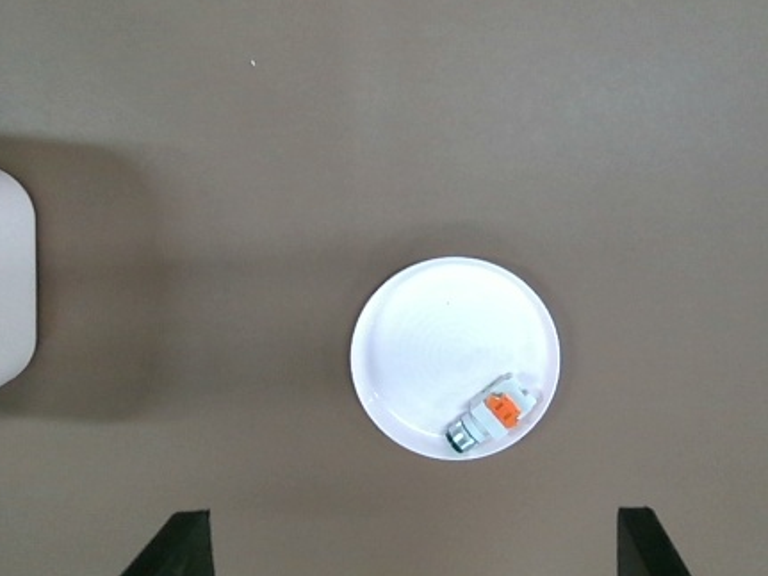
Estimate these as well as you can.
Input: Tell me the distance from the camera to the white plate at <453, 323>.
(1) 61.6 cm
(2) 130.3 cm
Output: 1
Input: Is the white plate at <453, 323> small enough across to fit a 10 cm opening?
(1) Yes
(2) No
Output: 2
